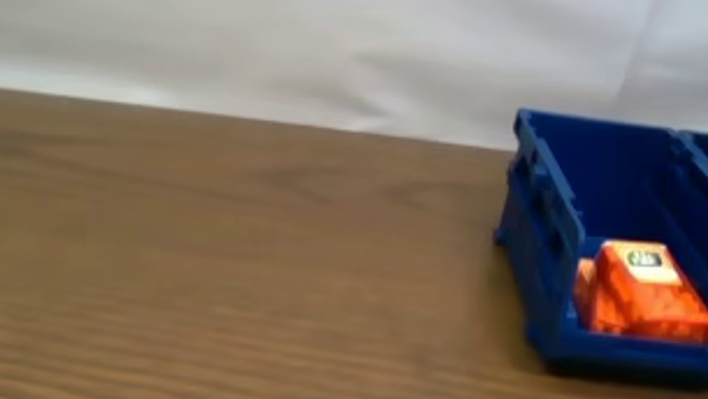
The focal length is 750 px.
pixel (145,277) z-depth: 406 mm
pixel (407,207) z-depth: 524 mm
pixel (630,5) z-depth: 564 mm
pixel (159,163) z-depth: 528 mm
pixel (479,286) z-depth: 450 mm
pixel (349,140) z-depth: 607 mm
